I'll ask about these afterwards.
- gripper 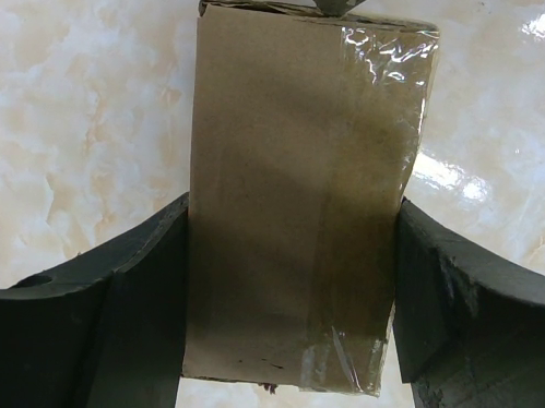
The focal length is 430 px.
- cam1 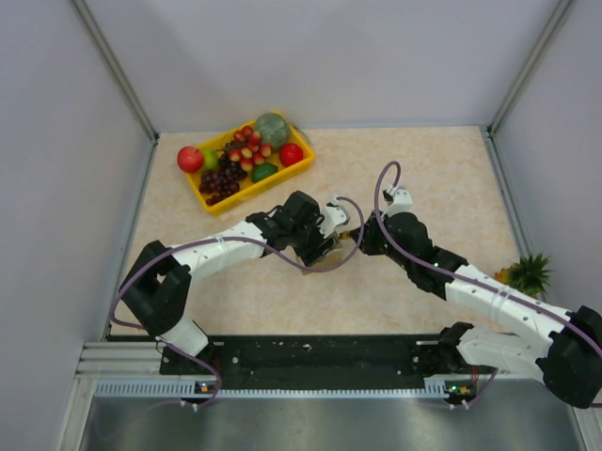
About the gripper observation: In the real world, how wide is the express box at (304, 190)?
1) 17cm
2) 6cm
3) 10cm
2) 6cm
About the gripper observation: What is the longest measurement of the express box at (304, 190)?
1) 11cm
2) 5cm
1) 11cm
